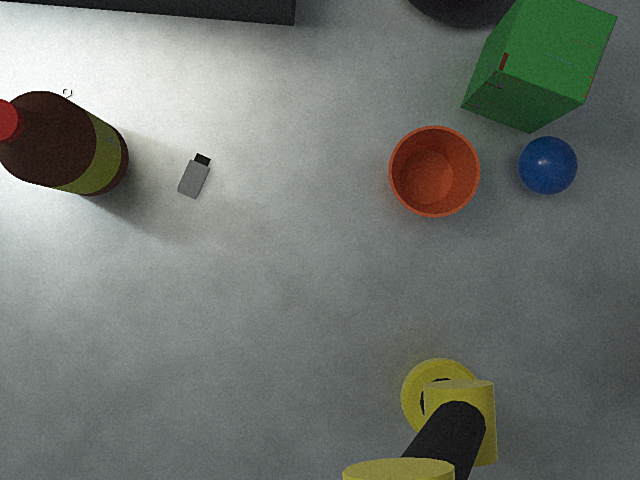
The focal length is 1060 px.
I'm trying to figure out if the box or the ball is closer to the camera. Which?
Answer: box
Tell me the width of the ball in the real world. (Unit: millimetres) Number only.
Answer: 55
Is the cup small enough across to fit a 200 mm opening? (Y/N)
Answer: Y
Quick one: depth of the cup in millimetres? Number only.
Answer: 1034
